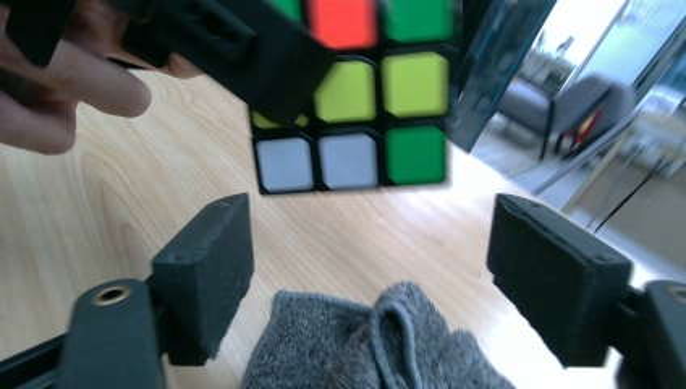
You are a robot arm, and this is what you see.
**Question:** which is deeper pixel (x=635, y=57) or pixel (x=656, y=188)
**Answer:** pixel (x=635, y=57)

**Question:** which is deeper pixel (x=651, y=78) or pixel (x=38, y=133)
**Answer:** pixel (x=651, y=78)

**Question:** which is deeper pixel (x=398, y=331) or pixel (x=148, y=177)
**Answer:** pixel (x=148, y=177)

**Question:** What depth would a depth sensor at the camera report for pixel (x=647, y=206), in m?
**Answer:** 1.2 meters

**Question:** what's the real distance pixel (x=38, y=133) to pixel (x=635, y=57)
Report lengths in m.
**Answer:** 4.0 meters

